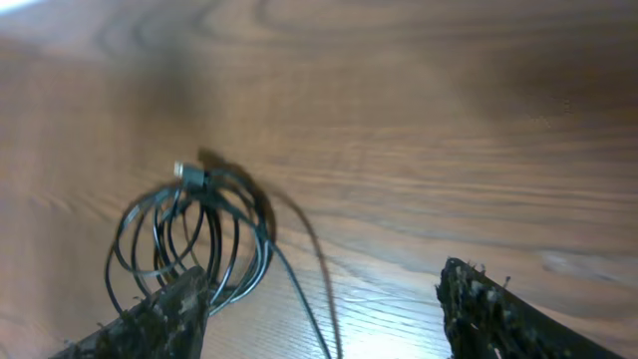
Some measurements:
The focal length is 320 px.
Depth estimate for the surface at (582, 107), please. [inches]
7.9 inches
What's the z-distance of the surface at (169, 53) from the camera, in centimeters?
38.5 centimeters
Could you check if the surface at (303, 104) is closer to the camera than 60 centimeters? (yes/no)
yes
